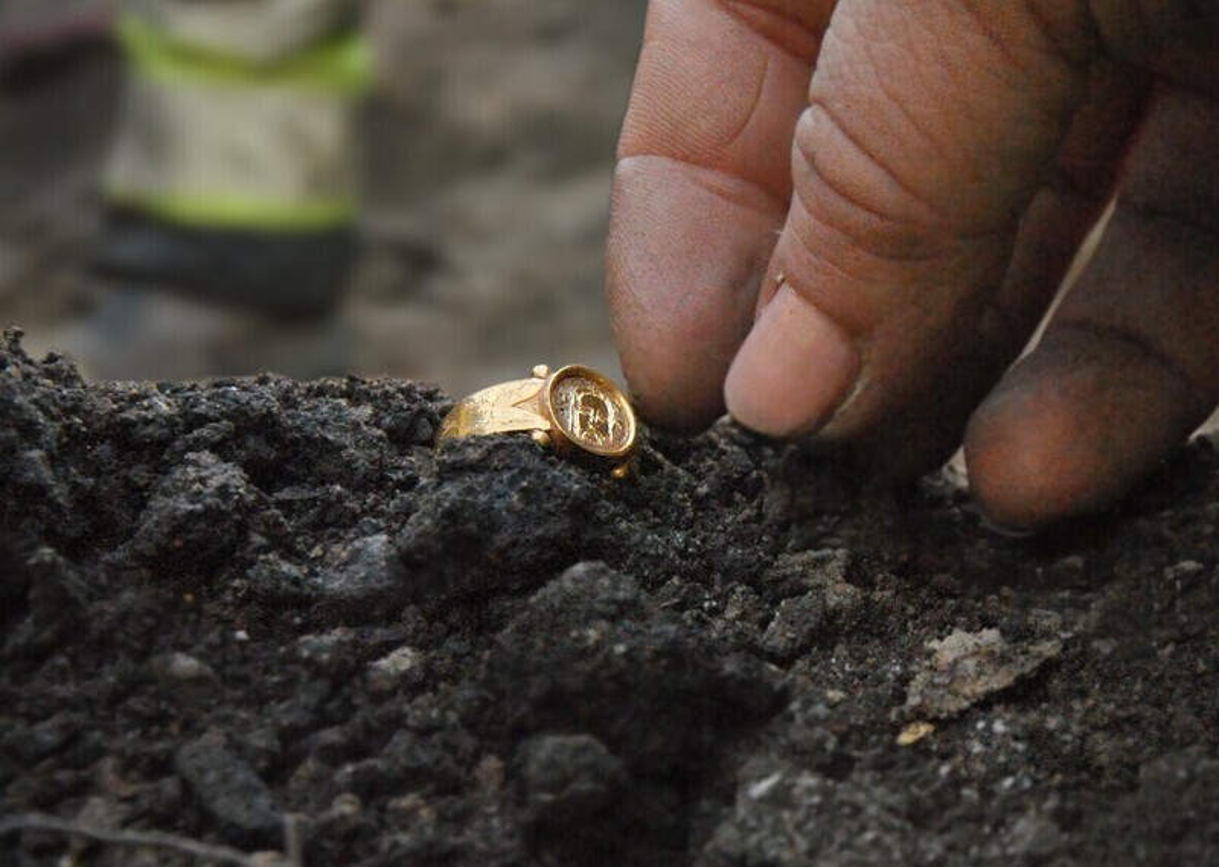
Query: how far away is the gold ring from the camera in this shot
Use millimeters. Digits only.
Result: 217
